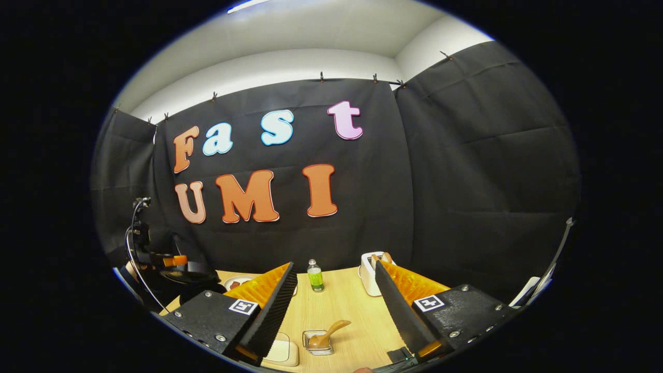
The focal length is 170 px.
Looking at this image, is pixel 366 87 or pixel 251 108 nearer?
pixel 251 108

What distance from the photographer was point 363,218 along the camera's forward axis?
2.973 ft

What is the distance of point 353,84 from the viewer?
0.88 meters

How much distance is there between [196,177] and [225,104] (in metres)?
0.57

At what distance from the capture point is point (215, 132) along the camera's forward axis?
78.4cm

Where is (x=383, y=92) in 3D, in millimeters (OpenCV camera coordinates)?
(341, -753, 910)

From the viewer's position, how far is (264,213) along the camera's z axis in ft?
2.77

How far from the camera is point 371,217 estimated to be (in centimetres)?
91.0

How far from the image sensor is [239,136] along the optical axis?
811 millimetres

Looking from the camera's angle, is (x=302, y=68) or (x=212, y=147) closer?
(x=212, y=147)

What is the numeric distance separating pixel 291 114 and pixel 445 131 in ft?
2.81

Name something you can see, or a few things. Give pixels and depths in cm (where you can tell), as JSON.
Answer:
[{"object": "green bottle", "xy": [315, 276], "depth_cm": 62.8}, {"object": "plate", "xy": [237, 283]}, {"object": "light wooden table", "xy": [342, 305], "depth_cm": 51.5}, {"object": "white toaster", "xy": [371, 273], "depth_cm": 54.2}, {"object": "clear chopstick holder", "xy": [317, 343]}]

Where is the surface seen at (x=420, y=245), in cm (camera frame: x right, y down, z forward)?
(51.7, 37.3, 83.8)

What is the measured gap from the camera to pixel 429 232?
0.78m

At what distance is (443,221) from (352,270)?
577 mm

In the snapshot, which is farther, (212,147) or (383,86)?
(383,86)

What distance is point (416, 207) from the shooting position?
88.7 cm

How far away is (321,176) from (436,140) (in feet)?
2.22
